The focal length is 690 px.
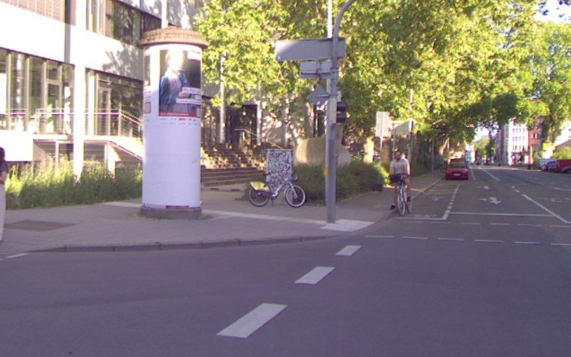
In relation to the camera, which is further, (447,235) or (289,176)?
(289,176)

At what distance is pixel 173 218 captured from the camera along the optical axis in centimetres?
1506

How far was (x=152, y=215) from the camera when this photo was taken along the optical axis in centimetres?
1523

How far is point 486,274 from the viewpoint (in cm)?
938

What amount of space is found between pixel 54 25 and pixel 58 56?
1.29 meters

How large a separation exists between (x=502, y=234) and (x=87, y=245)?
8278mm

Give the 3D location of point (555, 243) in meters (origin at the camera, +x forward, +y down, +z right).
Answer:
(13.21, 1.09, 4.72)

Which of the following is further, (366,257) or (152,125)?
(152,125)

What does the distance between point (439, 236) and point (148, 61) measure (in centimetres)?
713

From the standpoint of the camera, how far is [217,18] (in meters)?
22.2

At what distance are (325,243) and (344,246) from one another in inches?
24.7

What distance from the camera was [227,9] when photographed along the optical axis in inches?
844

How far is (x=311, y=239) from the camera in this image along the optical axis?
1326 centimetres

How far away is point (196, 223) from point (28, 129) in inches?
628

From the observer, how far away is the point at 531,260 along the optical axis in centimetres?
1092

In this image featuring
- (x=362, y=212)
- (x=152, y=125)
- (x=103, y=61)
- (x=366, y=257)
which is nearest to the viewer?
(x=366, y=257)

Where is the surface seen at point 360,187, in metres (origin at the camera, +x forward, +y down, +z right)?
(27.58, 0.30, 2.77)

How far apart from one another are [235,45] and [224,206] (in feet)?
28.4

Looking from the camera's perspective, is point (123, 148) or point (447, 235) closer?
point (447, 235)

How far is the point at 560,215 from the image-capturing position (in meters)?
20.0

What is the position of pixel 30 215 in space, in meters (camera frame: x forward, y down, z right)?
(14.05, 0.77, -5.36)

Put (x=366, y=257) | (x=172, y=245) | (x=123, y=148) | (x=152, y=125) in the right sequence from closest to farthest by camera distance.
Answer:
(x=366, y=257), (x=172, y=245), (x=152, y=125), (x=123, y=148)

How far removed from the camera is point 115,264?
9.22m
